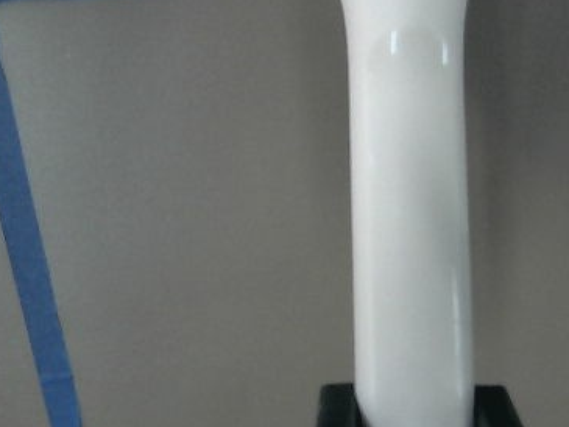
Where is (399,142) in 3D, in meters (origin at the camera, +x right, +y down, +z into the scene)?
(0.022, -0.014, 0.139)

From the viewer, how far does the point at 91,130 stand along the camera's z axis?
0.683ft

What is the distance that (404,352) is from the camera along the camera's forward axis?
5.49 inches

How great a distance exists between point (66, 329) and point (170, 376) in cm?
3.6

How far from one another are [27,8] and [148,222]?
2.68 inches

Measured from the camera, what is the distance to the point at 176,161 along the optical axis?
0.214 metres

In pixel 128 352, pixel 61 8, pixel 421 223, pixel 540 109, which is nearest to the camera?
pixel 421 223

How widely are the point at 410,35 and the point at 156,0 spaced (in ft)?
0.280

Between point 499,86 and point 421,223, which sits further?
point 499,86

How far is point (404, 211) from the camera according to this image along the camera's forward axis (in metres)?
0.139

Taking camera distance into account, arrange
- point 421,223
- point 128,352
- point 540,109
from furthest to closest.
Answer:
point 128,352, point 540,109, point 421,223

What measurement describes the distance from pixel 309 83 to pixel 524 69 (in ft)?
0.216

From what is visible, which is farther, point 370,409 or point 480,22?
point 480,22

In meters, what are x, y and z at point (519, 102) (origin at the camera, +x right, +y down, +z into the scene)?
(0.072, -0.034, 0.215)

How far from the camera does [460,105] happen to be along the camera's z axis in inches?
5.52

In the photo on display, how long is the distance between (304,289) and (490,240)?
0.063 meters

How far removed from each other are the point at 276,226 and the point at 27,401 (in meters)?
0.097

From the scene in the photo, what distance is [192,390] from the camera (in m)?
0.246

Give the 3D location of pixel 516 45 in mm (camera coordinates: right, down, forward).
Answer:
(69, -50, 207)

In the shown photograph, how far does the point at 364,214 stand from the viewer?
144 mm

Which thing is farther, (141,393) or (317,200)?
(141,393)

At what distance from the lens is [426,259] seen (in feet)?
0.454

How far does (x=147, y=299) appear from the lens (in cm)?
23.1
